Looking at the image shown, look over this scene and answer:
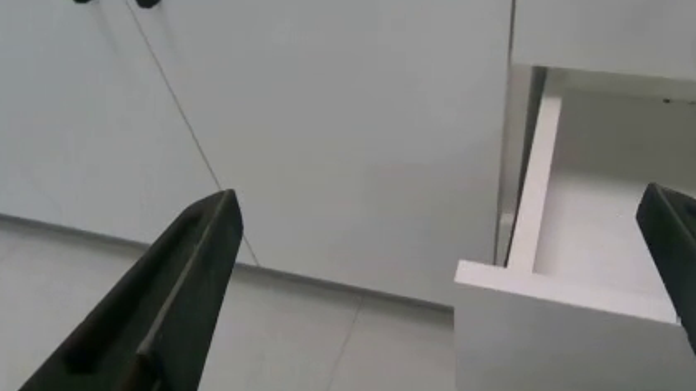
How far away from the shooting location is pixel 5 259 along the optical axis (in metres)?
1.121

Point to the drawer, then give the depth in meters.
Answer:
[604, 332], 0.313 meters

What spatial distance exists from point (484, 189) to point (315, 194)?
217 mm

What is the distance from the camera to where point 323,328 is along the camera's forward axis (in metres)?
0.908

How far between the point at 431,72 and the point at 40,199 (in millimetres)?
749

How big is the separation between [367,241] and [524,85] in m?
0.326

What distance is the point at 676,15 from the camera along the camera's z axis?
0.389 metres

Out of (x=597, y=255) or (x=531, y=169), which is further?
(x=597, y=255)

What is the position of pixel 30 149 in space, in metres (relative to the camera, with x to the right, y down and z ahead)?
(-0.465, -0.065, 0.841)

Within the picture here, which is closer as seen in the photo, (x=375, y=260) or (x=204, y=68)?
(x=204, y=68)

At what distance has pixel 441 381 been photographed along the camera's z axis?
81.0cm

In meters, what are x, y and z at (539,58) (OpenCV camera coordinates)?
(0.161, -0.116, 0.454)

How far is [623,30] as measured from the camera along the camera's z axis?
0.411 metres

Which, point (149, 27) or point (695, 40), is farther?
point (149, 27)

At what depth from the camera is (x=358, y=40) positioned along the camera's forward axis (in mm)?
506

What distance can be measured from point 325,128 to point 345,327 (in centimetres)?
42.1

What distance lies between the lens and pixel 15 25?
2.139 feet

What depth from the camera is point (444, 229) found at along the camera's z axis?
2.170ft
